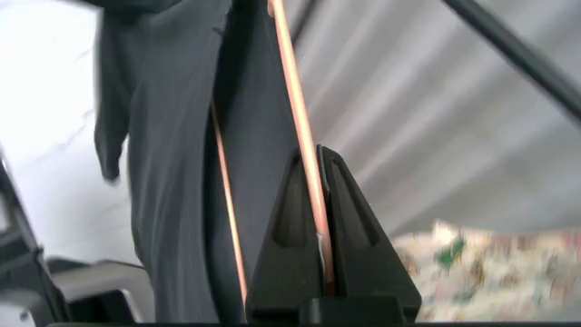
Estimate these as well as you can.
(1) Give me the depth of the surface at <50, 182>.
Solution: 42.9 inches.
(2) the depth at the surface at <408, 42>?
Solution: 40.6 inches.
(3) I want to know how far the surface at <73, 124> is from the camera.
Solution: 49.3 inches.
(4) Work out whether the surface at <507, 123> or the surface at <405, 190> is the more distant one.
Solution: The surface at <405, 190>.
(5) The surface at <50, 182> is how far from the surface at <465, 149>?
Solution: 59.3 inches.
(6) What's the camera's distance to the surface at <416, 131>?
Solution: 42.6 inches.
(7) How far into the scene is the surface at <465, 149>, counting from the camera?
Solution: 38.0 inches.
